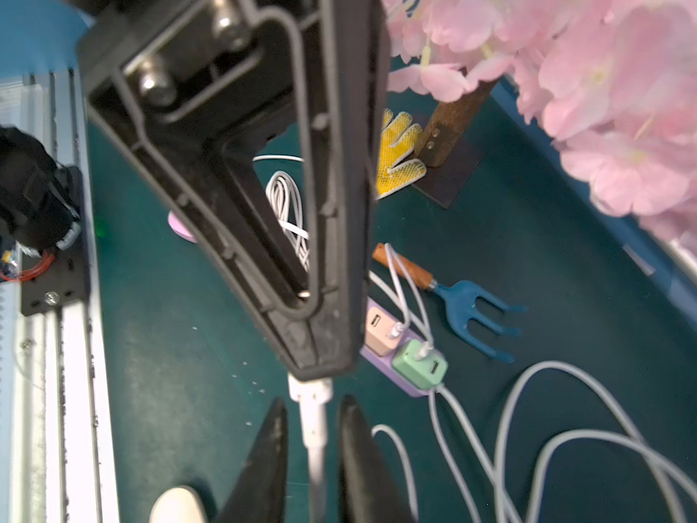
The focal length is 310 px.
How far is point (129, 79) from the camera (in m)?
0.063
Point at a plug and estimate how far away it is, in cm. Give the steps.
Position in the image: (382, 322)
Edges: (368, 346), (392, 316)
Size in pixels = √((392 − 368)² + (346 − 316)²) = 38 px
Actual size ≈ 3.9 cm
Depth = focal length × actual size / size in pixels = 310 × 3.9 / 38 = 31.8 cm
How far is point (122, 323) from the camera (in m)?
0.382
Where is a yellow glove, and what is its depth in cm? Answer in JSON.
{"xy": [397, 170], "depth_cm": 50.1}
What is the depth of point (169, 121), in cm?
6.8
